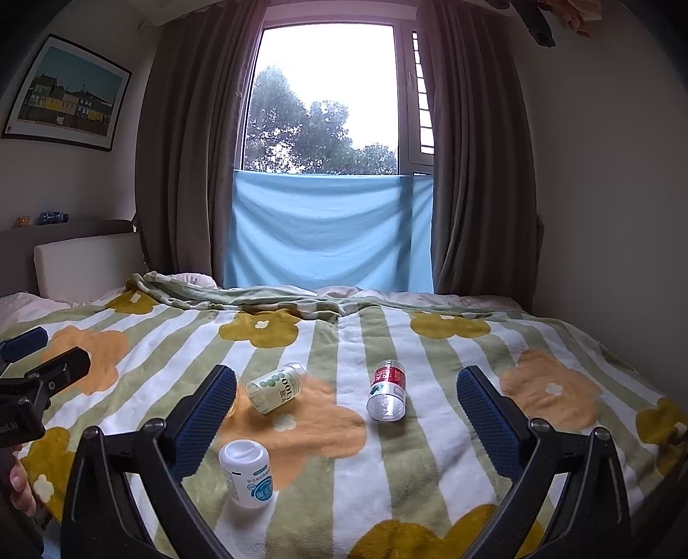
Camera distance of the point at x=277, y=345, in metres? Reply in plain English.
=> The camera sees the point at x=277, y=345 at a depth of 0.654 m.
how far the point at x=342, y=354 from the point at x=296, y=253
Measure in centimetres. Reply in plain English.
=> Measured in 3D, the distance from the point at x=342, y=354 to the point at x=296, y=253 is 79.0 cm.
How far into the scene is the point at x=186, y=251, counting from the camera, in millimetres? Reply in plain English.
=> The camera sees the point at x=186, y=251 at a depth of 1058 mm.
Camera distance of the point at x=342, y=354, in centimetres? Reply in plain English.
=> In camera coordinates, the point at x=342, y=354 has a depth of 62.4 cm.
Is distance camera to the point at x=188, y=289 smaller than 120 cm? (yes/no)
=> Yes
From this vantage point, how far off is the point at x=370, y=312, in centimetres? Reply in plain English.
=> Relative to the camera, the point at x=370, y=312 sits at a depth of 80.2 cm.
